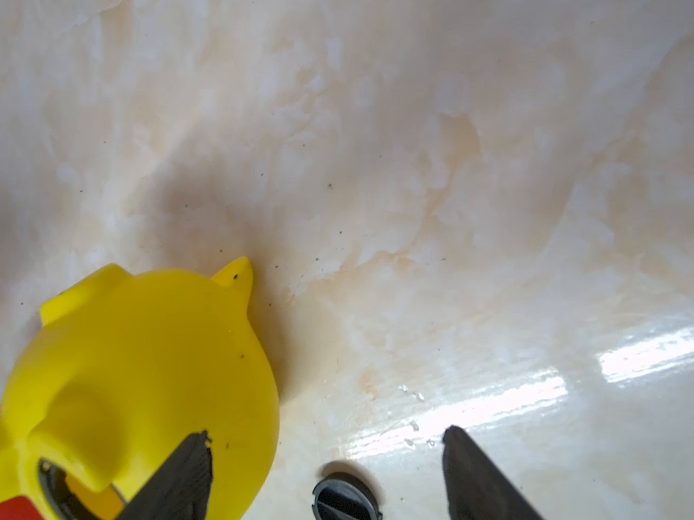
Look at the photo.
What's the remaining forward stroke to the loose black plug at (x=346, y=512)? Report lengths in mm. Around 51 mm to go.
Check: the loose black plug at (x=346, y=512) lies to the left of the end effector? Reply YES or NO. NO
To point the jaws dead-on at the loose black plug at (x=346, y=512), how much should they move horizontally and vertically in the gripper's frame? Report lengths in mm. Shift 11 mm to the right and 116 mm down.
